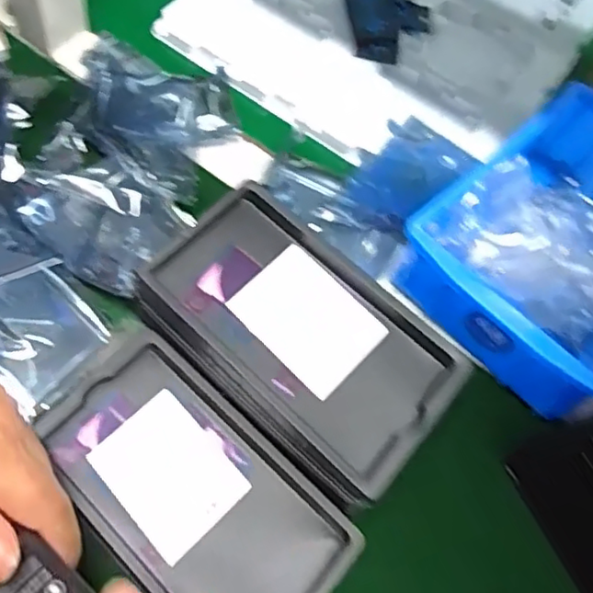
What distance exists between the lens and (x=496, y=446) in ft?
1.249

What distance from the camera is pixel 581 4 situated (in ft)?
1.842

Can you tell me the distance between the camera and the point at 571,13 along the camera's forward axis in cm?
55.7

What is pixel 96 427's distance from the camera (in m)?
0.338

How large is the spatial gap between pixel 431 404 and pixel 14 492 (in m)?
0.200

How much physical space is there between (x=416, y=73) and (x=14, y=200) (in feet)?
1.070

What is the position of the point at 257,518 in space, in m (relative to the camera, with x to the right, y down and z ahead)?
(-0.024, 0.117, 0.352)

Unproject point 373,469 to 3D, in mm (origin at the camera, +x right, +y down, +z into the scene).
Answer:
(33, 79, 311)

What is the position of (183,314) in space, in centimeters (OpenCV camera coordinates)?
(-6.1, 0.8, 32.5)

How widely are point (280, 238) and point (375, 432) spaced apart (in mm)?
115

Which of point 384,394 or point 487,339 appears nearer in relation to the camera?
point 384,394

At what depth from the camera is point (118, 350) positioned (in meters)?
0.352

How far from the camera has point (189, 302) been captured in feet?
1.081

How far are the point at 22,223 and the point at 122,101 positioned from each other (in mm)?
111

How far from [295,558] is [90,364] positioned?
5.88 inches

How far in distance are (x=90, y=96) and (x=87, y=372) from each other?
7.54 inches

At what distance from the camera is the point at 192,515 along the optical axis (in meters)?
0.329

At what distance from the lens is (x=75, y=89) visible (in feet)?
1.296

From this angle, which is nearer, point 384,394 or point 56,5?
point 384,394

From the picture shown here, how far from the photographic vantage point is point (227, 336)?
324mm
